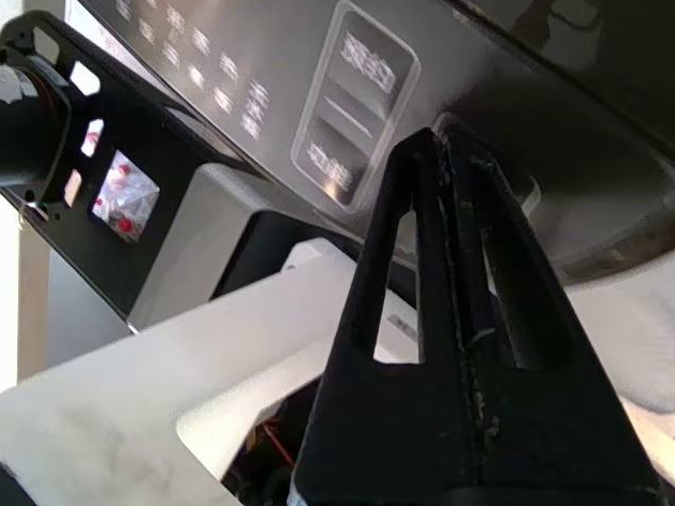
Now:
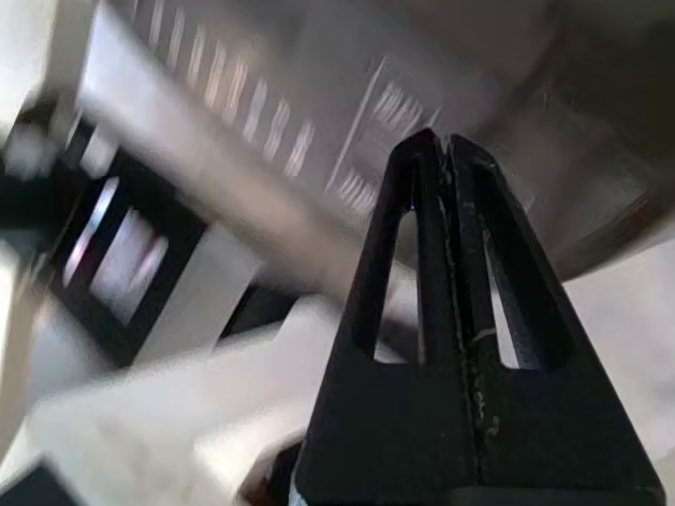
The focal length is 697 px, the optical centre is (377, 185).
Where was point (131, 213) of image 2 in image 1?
[122, 146]
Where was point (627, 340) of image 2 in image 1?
[660, 277]
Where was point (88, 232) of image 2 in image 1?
[81, 164]
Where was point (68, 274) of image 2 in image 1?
[67, 206]
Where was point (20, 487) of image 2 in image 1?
out of view
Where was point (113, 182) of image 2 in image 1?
[100, 112]
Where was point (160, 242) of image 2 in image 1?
[154, 176]
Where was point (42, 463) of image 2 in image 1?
out of view
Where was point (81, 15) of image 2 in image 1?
out of view
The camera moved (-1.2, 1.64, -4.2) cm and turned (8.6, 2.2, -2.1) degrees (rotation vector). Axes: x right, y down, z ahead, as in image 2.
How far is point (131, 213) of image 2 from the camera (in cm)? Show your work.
In image 1: (122, 146)
Lens distortion: small
With the camera's turn undone = (122, 146) rotated by (-8.6, -2.2, 2.1) degrees = (90, 241)
Shift in x = 90 - 131 = -41 px
Pixels from centre = 90 - 377 = -287 px
Depth = (focal length * move right - pixels from centre * move ahead) / shift = (697 * (-1.2) - (-287) * (-4.2)) / (-41) = (-836.4 - 1205.4) / (-41) = -2041.8 / (-41) = 49.8 cm
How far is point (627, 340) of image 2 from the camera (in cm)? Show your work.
In image 1: (660, 277)
Lens distortion: small
With the camera's turn undone = (660, 277) rotated by (-8.6, -2.2, 2.1) degrees = (632, 394)
Shift in y = 394 - 340 = 54 px
Pixels from centre = 394 - 185 = 209 px
Depth = (focal length * move down - pixels from centre * move ahead) / shift = (697 * 1.64 - 209 * (-4.2)) / 54 = (1143.08 - (-877.8)) / 54 = 2020.88 / 54 = 37.4 cm
